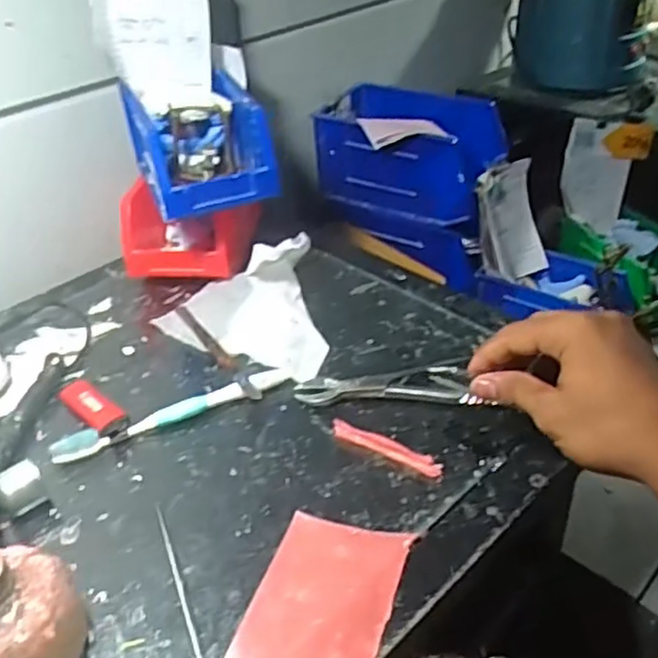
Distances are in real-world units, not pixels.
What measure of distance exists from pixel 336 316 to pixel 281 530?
0.752 ft

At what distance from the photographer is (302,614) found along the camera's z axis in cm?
38.6

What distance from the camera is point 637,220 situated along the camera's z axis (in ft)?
2.894

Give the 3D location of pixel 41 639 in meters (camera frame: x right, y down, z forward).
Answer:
(-0.143, 0.154, 0.339)

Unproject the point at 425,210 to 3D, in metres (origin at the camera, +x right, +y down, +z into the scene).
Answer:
(0.118, -0.144, 0.827)

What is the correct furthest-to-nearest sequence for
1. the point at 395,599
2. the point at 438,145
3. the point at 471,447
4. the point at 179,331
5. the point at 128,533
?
the point at 438,145 → the point at 179,331 → the point at 471,447 → the point at 128,533 → the point at 395,599

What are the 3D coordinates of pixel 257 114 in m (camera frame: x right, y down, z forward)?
(-0.060, -0.179, 0.570)

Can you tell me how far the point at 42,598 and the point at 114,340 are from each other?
287 millimetres

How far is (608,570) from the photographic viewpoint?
0.619 meters

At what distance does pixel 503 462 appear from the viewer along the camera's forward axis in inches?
18.43

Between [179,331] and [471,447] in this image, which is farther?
[179,331]

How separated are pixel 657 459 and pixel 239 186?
1.233ft

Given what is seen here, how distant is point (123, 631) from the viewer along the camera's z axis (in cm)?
38.2

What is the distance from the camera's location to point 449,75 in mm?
1070

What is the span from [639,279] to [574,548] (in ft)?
1.088

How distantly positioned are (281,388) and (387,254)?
337 mm

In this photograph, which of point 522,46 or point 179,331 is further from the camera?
point 522,46

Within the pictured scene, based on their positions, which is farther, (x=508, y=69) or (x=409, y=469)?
(x=508, y=69)

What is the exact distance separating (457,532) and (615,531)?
26.4cm

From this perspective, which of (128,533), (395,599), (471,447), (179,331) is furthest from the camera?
(179,331)

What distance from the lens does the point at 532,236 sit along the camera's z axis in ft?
2.677

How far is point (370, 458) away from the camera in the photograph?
1.566 feet

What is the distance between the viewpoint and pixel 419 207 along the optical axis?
830mm
